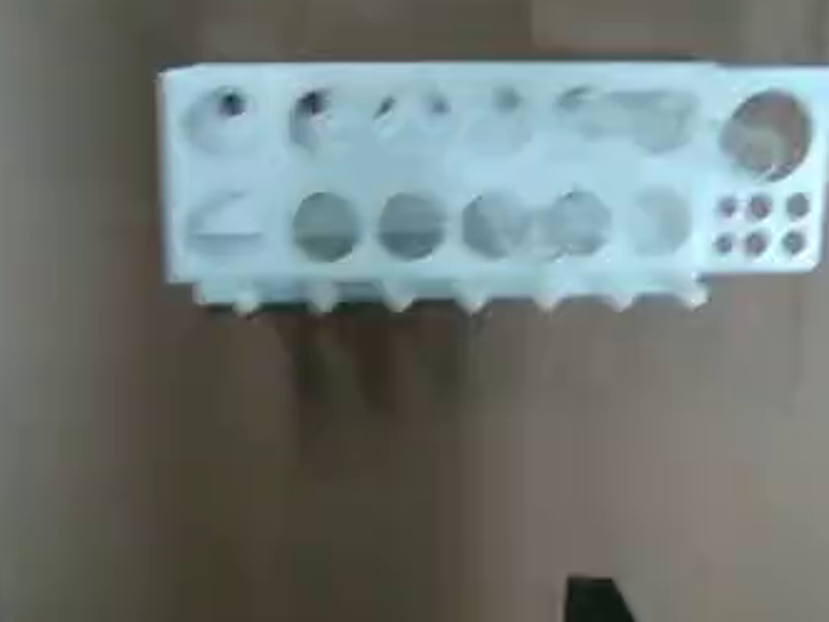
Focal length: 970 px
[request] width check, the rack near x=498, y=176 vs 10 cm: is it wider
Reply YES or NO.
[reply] NO
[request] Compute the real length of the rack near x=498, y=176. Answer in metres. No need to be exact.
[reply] 0.22
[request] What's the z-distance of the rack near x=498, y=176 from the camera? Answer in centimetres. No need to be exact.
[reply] 31
